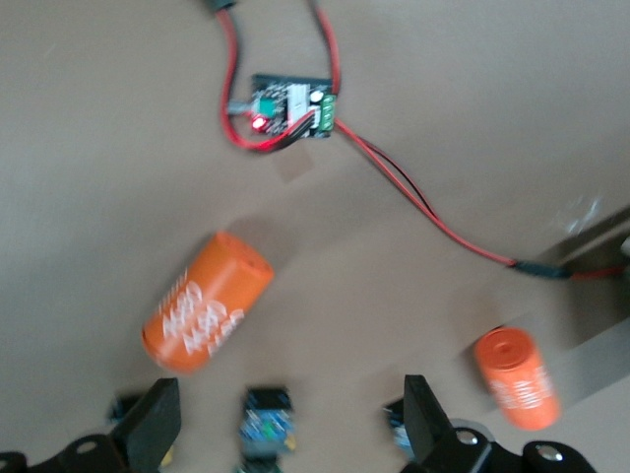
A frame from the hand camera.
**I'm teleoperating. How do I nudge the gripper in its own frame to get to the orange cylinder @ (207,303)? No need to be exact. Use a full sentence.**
Relative to the gripper's fingertips, the orange cylinder @ (207,303) is positioned 0.05 meters left, 0.02 meters up and 0.06 meters forward.

